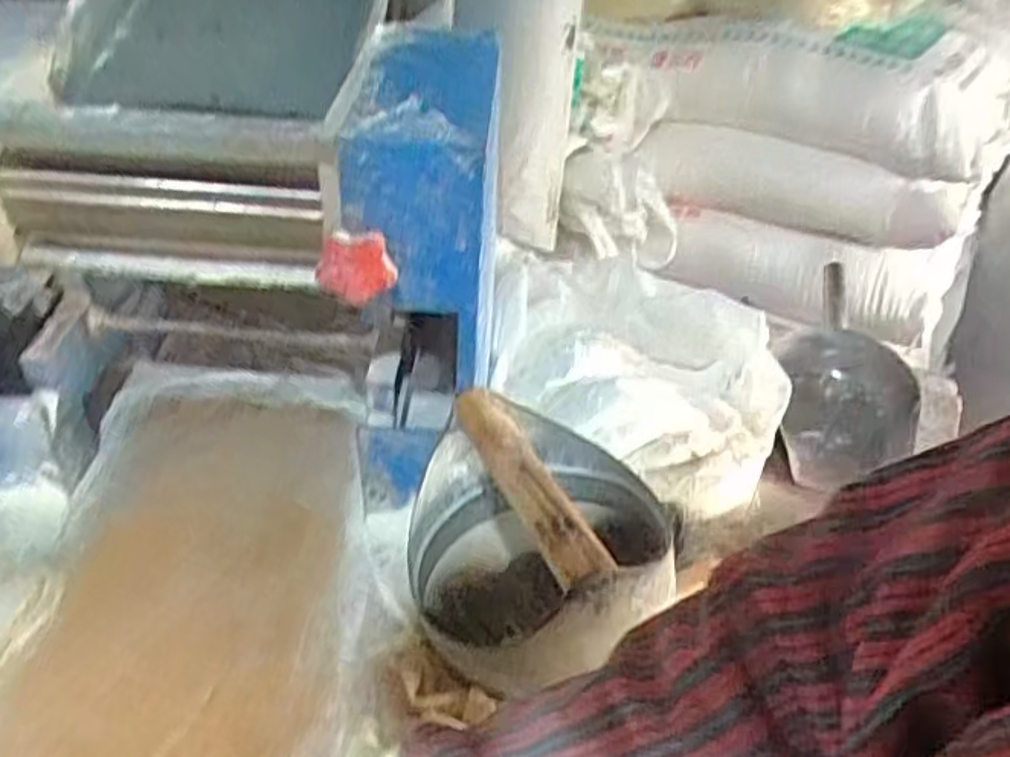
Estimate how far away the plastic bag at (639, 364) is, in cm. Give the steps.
Edges: (493, 307), (785, 412)
Actual span ≈ 26.2 cm
Span in pixels = sqrt((785 - 493)^2 + (412 - 307)^2) = 310 px
Focal length ≈ 870 px
Depth = focal length * actual span / span in pixels = 870 * 26.2 / 310 = 73.5 cm
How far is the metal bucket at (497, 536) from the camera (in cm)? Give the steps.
Edges: (513, 402), (513, 696)
Actual span ≈ 19.1 cm
Span in pixels = 696 - 402 = 294 px
Depth = focal length * actual span / span in pixels = 870 * 19.1 / 294 = 56.5 cm
